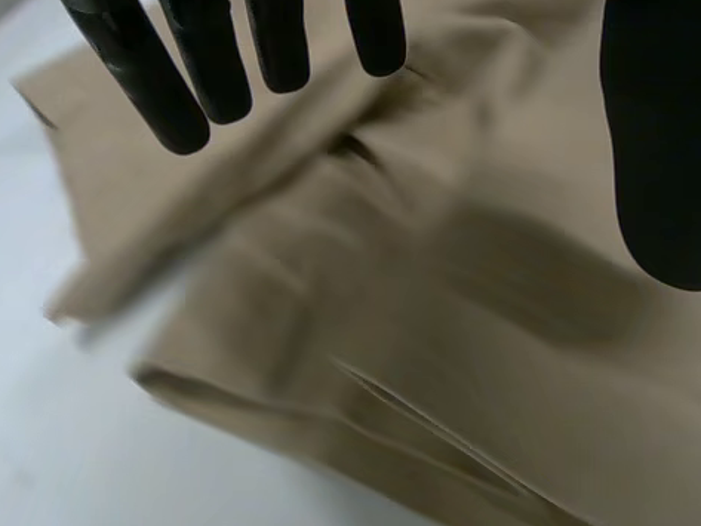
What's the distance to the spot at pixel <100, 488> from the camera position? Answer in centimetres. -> about 25.9 cm
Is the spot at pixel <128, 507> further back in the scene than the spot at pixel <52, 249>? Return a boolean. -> false
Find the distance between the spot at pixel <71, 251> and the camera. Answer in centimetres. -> about 34.9 cm
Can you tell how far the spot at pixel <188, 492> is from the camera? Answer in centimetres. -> about 24.8 cm
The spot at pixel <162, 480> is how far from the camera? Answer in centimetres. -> about 25.4 cm
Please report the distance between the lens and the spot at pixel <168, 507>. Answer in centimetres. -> about 24.7 cm
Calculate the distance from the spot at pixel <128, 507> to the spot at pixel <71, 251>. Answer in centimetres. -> about 16.3 cm
